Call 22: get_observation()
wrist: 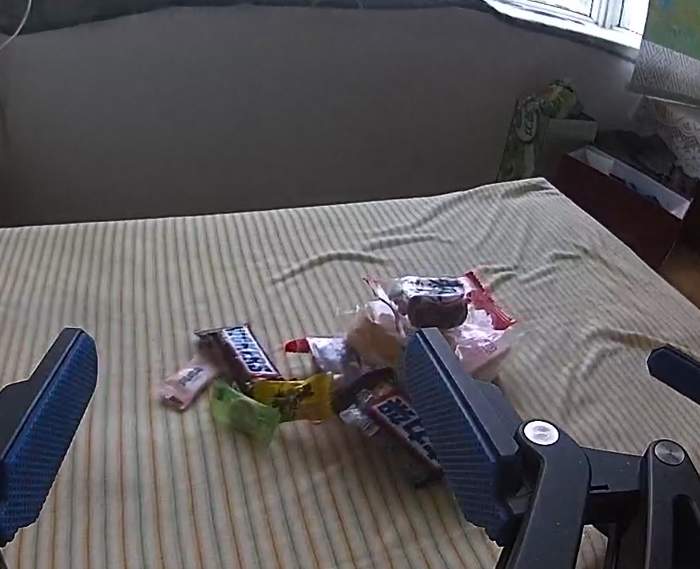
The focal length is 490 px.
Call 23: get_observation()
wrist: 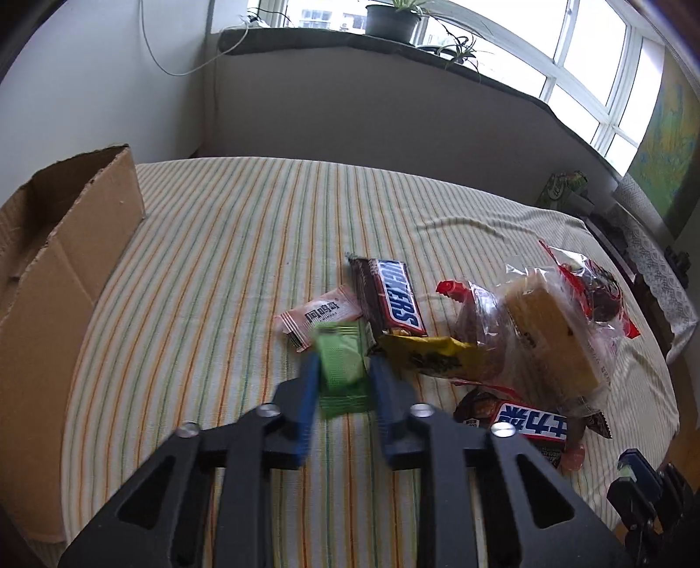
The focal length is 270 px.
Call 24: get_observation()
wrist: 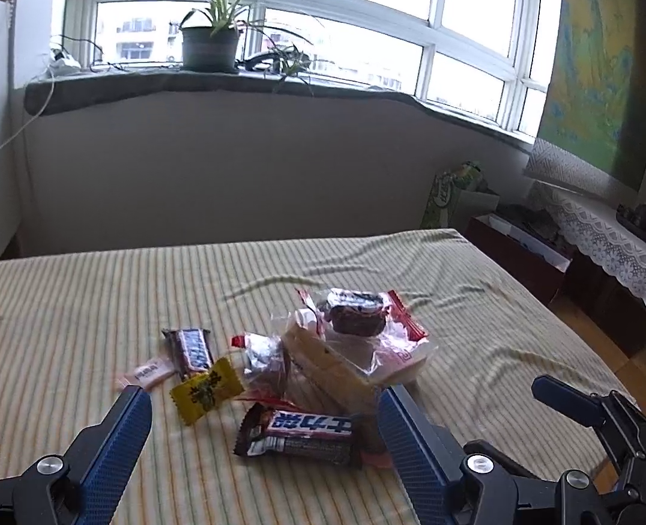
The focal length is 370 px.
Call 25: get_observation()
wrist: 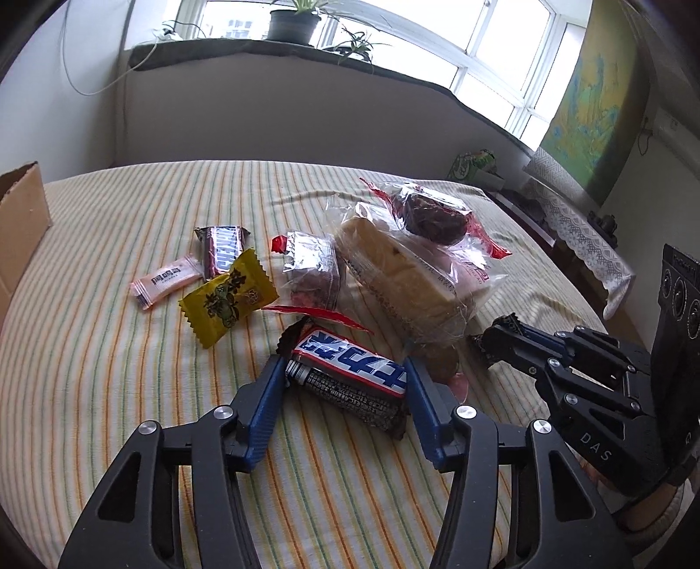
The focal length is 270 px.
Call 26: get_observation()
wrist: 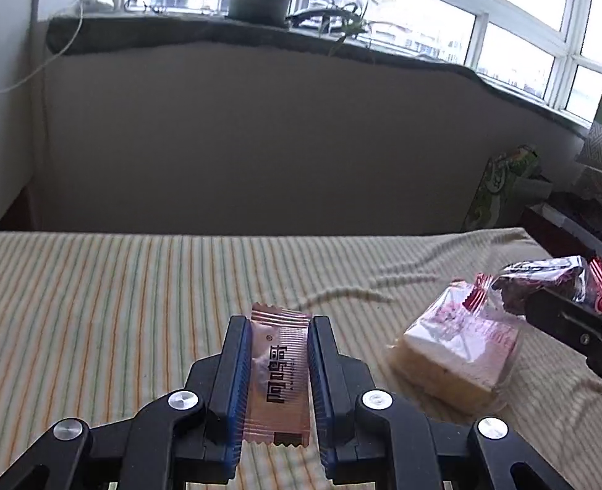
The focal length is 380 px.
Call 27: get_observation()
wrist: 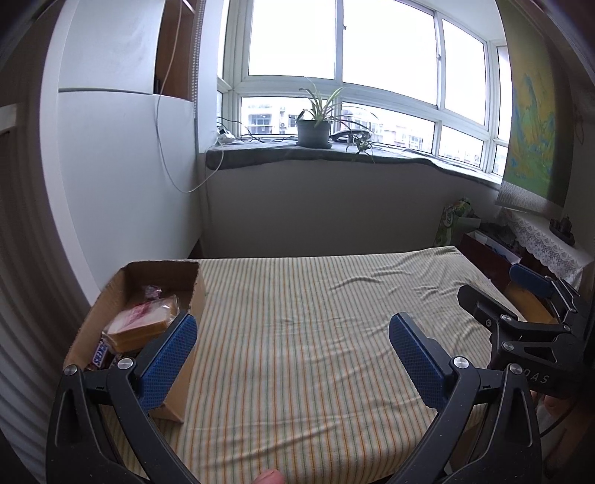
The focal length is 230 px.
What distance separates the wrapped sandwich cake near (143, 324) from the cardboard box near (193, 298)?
8.4 cm
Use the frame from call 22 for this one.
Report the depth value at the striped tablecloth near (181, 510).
23.1 cm
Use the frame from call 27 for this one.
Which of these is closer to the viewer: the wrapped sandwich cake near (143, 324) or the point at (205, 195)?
The wrapped sandwich cake near (143, 324)
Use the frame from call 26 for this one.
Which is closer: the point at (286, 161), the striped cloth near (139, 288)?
The striped cloth near (139, 288)
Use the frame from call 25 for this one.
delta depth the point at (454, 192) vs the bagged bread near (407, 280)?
27.7 cm
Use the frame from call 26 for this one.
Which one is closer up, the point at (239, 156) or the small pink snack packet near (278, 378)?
The small pink snack packet near (278, 378)
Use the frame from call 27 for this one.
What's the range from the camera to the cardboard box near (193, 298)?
29.3 cm
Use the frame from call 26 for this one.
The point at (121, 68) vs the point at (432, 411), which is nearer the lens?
The point at (432, 411)
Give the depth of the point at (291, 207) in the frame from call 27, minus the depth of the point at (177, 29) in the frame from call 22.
19.2 cm
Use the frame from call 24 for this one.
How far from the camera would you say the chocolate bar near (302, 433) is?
21.2 cm
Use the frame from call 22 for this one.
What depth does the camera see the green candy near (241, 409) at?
27.8 cm
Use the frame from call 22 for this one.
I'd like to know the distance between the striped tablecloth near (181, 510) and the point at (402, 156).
88.0 cm
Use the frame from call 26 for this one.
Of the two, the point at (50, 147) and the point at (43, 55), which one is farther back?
The point at (50, 147)
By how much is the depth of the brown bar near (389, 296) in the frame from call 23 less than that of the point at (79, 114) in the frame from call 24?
46.2 cm
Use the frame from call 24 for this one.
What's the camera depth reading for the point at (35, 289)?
28.9 cm
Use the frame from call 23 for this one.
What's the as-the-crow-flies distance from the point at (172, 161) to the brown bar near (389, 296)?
27.8 cm
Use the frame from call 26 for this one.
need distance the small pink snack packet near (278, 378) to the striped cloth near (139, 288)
20.9 cm
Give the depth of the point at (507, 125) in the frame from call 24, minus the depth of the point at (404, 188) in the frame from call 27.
117.1 cm
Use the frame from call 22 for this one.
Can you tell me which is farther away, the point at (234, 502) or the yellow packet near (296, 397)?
The yellow packet near (296, 397)
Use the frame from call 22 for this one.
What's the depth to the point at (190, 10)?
66.8 cm
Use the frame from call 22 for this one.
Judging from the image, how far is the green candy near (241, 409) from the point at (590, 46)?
119.3 cm
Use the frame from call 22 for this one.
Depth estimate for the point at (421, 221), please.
51.4 cm
